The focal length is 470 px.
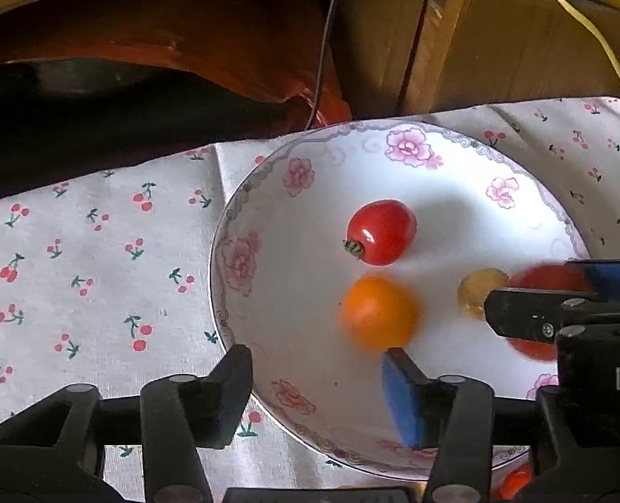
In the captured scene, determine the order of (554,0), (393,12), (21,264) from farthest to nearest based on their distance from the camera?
(393,12) → (554,0) → (21,264)

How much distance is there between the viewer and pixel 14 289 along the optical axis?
21.2 cm

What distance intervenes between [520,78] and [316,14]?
8.12 inches

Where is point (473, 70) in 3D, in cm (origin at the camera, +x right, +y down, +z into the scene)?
(10.9, -12.1, 28.5)

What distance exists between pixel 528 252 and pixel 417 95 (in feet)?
0.495

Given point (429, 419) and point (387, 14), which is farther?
point (387, 14)

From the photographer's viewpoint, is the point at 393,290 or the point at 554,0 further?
the point at 554,0

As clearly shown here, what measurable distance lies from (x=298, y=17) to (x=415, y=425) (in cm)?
39.3

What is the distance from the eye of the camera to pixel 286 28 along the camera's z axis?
0.391 metres

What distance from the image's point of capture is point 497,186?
23.7cm

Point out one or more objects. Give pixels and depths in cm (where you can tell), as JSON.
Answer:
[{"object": "larger red tomato", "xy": [541, 281]}, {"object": "blurred small orange fruit", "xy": [378, 313], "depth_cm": 19.3}, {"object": "small red tomato", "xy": [381, 231], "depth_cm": 20.8}, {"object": "white floral plate", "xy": [296, 201], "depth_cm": 23.2}, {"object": "small tan fruit", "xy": [479, 291]}, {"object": "orange plastic bag", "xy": [133, 63]}]

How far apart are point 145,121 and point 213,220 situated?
14.1 centimetres

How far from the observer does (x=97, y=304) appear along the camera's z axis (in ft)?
0.699

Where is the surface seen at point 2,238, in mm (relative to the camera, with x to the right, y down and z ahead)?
(-175, -7, 227)

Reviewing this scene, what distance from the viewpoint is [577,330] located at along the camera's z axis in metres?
0.108

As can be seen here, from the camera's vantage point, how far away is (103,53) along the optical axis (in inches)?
10.66

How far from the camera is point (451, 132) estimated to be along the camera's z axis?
0.792ft

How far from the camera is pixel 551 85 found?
1.000 feet
